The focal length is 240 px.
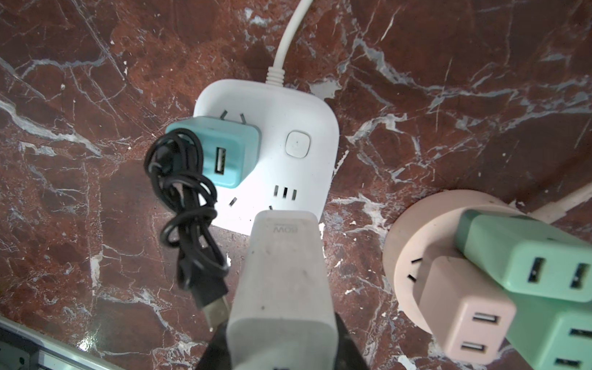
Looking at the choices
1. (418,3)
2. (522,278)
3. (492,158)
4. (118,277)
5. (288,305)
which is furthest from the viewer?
(118,277)

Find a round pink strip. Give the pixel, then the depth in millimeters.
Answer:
(406,250), 174 millimeters

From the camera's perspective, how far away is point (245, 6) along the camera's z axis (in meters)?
0.164

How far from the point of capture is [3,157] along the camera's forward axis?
206mm

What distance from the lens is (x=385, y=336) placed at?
0.756 ft

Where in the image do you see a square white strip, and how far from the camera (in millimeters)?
[270, 166], 165 millimeters

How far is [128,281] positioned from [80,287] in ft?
0.194

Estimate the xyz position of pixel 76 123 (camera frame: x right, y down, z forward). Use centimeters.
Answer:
(-18.6, -4.9, 19.3)

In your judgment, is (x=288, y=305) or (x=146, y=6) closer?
(x=288, y=305)

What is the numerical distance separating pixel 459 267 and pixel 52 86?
0.319 meters

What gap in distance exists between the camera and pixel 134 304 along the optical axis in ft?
0.792

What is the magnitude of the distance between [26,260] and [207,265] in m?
0.304

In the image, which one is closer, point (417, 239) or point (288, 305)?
point (288, 305)

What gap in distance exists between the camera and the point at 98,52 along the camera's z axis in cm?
17.7

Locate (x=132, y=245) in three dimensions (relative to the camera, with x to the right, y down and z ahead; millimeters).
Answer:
(-155, 54, 222)

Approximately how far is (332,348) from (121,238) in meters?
0.232

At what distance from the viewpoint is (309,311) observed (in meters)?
0.069

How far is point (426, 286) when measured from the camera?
16.2cm

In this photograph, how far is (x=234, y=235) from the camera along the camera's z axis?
213 millimetres

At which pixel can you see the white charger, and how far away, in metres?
[282, 283], 0.077 metres
